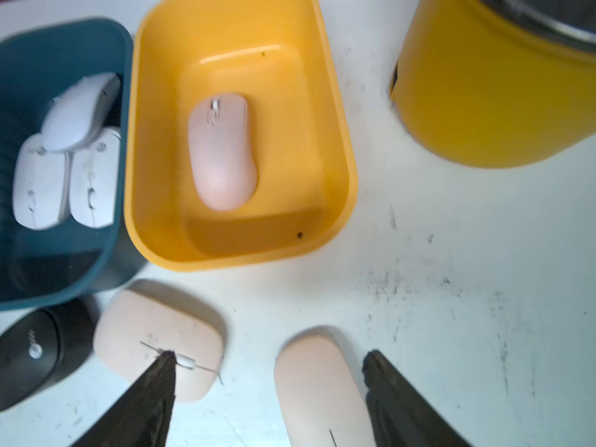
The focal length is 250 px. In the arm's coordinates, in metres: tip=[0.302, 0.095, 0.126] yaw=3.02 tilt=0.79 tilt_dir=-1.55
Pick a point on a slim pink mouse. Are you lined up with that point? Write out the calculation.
Slim pink mouse: pixel (318, 387)
Spot straight below the gripper: (291, 334)
Offset right in the picture ≈ 0.020 m
Offset up in the picture ≈ -0.031 m
Picture right, in the arm's axes = (cos(yaw), sin(yaw)) = (cos(3.02), sin(3.02)) = (-0.993, 0.121)
Picture up, in the arm's axes = (-sin(yaw), cos(yaw)) = (-0.121, -0.993)
Move = offset right × picture right + offset up × picture up = 0.020 × (-0.993, 0.121) + (-0.031) × (-0.121, -0.993) = (-0.016, 0.033) m
Goal = tip + move = (0.302, 0.095) + (-0.016, 0.033) = (0.286, 0.128) m
Distance to move = √((-0.016)² + 0.033²) = 0.037 m
Lined up (within 0.02 m)? 0.037 ≥ 0.02, so no
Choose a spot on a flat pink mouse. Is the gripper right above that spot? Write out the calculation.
Flat pink mouse: pixel (158, 332)
Spot straight below the gripper: (291, 334)
Offset right in the picture ≈ -0.101 m
Offset up in the picture ≈ 0.001 m
Picture right, in the arm's axes = (cos(yaw), sin(yaw)) = (cos(3.02), sin(3.02)) = (-0.993, 0.121)
Picture up, in the arm's axes = (-sin(yaw), cos(yaw)) = (-0.121, -0.993)
Move = offset right × picture right + offset up × picture up = -0.101 × (-0.993, 0.121) + 0.001 × (-0.121, -0.993) = (0.100, -0.013) m
Goal = tip + move = (0.302, 0.095) + (0.100, -0.013) = (0.402, 0.082) m
Distance to move = √(0.100² + (-0.013)²) = 0.101 m
Lined up (within 0.02 m)? 0.101 ≥ 0.02, so no
